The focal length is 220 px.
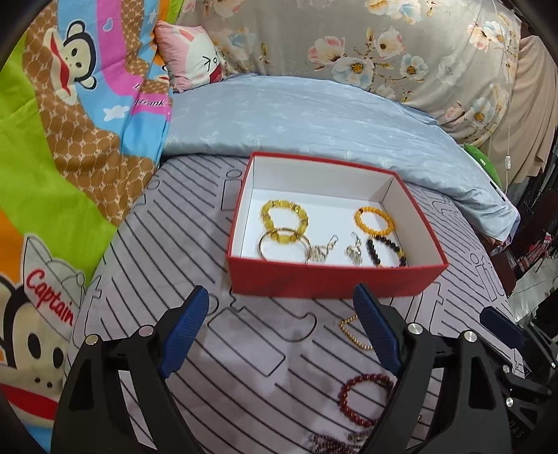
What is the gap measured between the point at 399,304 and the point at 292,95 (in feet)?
2.436

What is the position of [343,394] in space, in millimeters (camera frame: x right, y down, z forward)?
(57, 150, 143)

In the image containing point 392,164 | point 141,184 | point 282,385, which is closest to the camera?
point 282,385

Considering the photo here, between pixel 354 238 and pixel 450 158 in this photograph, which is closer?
pixel 354 238

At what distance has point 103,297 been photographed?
0.560 feet

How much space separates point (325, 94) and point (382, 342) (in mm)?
936

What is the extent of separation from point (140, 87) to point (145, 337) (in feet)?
1.995

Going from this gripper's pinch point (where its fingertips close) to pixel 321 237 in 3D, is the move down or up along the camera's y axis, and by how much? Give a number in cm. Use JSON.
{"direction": "up", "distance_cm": 2.1}

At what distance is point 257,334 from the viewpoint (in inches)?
7.18

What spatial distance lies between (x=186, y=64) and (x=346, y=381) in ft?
3.225

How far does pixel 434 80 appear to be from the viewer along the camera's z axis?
0.724m

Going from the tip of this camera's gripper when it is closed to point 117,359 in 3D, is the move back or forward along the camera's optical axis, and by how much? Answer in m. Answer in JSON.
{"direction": "back", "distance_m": 0.079}

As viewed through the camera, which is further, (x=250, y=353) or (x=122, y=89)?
(x=122, y=89)

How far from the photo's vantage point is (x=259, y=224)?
0.909 ft

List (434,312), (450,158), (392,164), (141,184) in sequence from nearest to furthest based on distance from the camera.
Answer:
1. (434,312)
2. (141,184)
3. (392,164)
4. (450,158)

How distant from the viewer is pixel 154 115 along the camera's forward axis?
377mm

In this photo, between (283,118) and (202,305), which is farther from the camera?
(283,118)

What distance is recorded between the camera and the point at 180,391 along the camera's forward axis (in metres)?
0.132

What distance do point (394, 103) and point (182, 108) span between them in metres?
1.039

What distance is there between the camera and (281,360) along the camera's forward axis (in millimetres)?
168

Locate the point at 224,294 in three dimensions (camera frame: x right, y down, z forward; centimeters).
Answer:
(-5.6, 6.9, 20.6)

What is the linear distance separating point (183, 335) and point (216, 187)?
27.2 centimetres

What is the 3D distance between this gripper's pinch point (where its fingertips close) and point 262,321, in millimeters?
85

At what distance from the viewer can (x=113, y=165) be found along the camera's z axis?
29.1 cm

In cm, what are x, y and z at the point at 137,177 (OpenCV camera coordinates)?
(-25.4, -8.7, 31.5)

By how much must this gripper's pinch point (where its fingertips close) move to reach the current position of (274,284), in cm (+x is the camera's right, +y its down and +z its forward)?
(-0.4, 1.7, 5.9)

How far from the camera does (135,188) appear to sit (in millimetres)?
312
